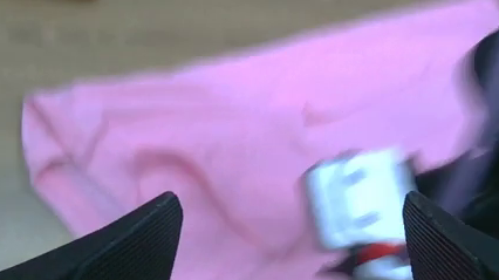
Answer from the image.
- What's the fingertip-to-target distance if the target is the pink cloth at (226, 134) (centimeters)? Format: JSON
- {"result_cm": 29.1}
